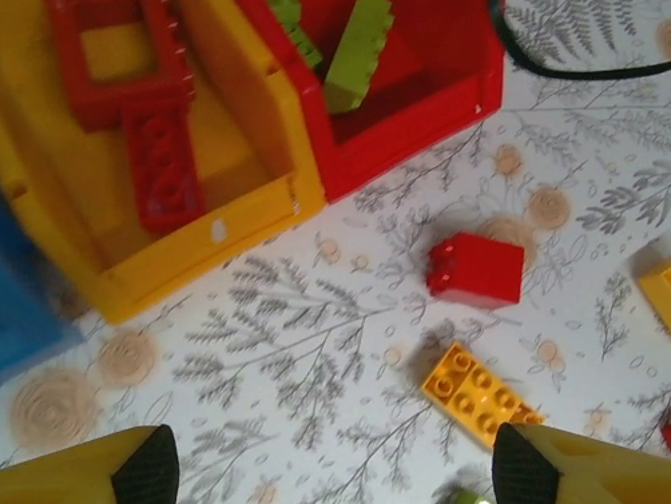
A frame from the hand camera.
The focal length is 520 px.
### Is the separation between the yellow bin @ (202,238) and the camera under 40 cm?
Yes.

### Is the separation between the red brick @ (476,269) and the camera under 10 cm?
No.

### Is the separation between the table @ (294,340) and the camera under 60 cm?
Yes.

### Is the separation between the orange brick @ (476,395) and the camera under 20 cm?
No.

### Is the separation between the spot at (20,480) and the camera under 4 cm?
No.

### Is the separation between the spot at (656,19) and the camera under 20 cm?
No.

